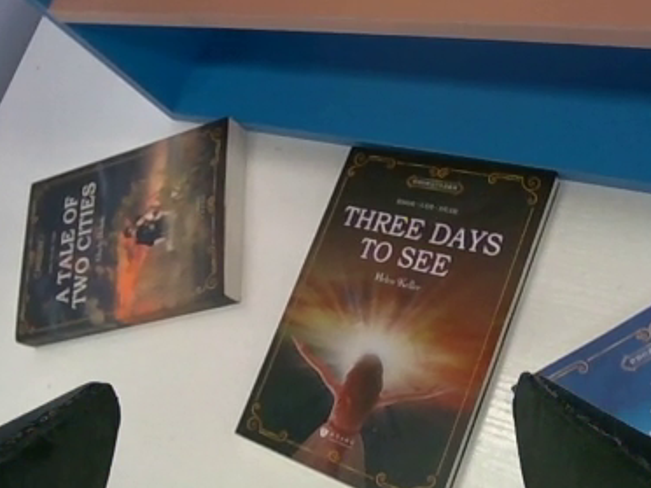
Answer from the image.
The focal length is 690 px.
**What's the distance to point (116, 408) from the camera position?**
5.9 in

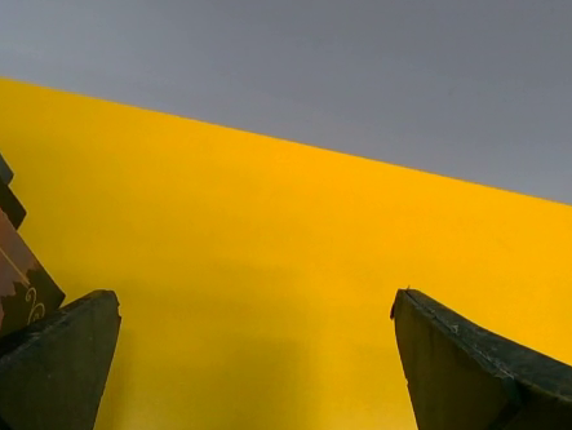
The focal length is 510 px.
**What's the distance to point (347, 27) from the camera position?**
14.9 in

